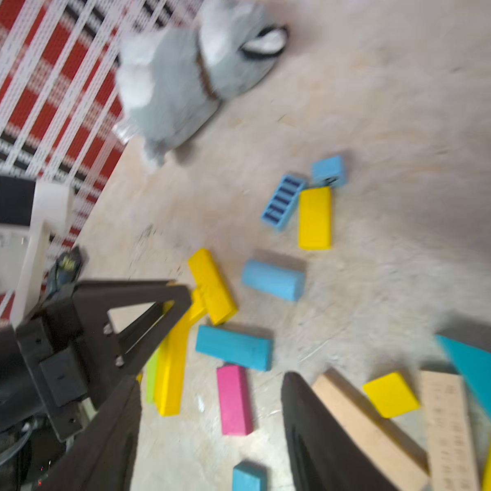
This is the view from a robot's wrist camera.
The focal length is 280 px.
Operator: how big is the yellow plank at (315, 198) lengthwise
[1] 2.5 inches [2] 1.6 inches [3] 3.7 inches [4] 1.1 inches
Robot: 1
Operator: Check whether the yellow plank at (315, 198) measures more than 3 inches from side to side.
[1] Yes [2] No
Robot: 2
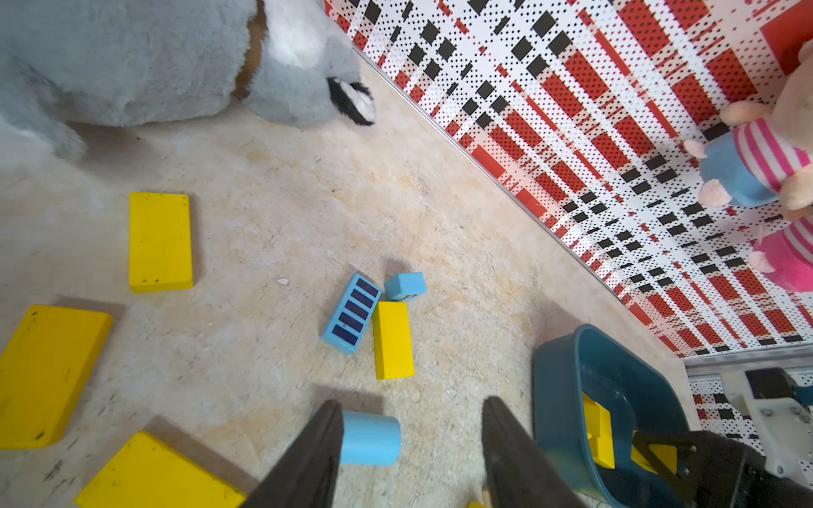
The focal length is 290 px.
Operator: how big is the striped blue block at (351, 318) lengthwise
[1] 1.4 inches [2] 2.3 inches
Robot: 2
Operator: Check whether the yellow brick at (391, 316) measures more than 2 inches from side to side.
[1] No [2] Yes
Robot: 1
